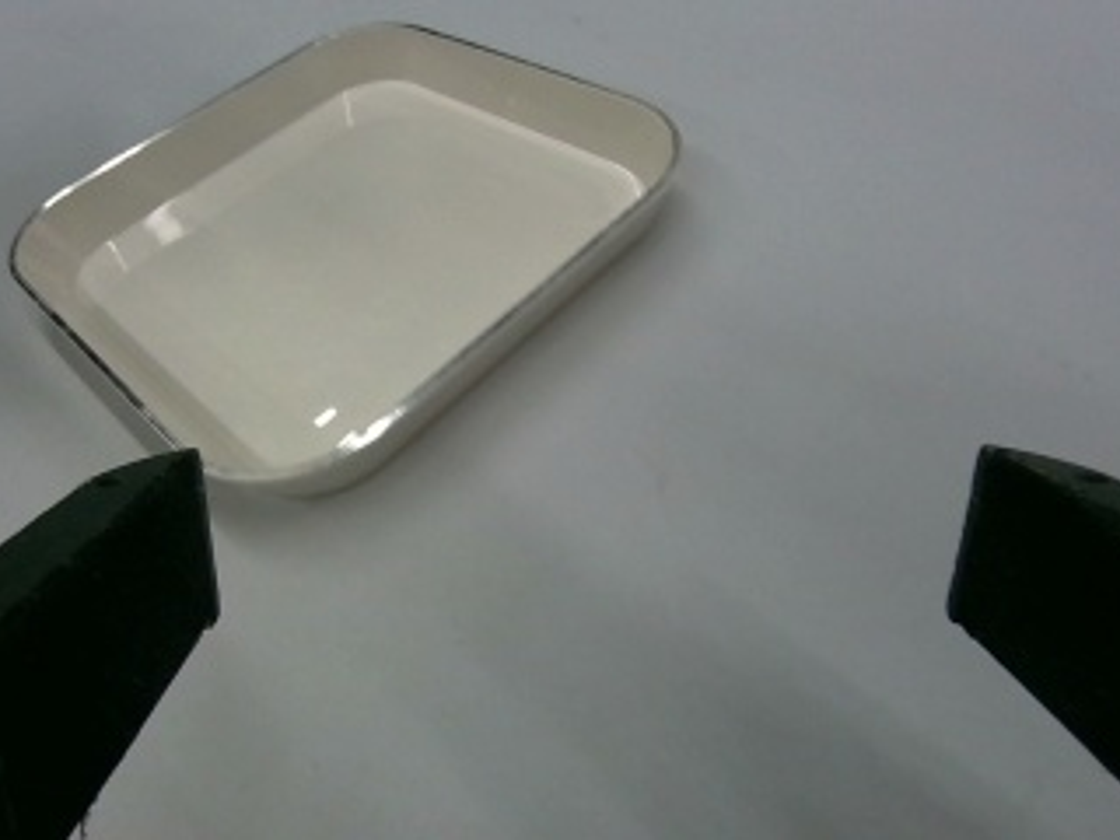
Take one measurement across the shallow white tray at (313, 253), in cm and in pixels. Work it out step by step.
Physical size ≈ 14.9 cm
Edges: (135, 403), (519, 60)
Size in pixels = sqrt((519 - 135)^2 + (403 - 60)^2) = 515 px
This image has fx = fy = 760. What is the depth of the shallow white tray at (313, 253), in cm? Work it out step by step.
Distance = focal length * physical size / size in pixels = 760 * 14.9 / 515 = 22.0 cm
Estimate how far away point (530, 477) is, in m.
0.162
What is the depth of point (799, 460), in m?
0.154
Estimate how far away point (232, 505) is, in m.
0.169
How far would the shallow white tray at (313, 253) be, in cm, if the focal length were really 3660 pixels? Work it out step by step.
Distance = focal length * physical size / size in pixels = 3660 * 14.9 / 515 = 105.9 cm
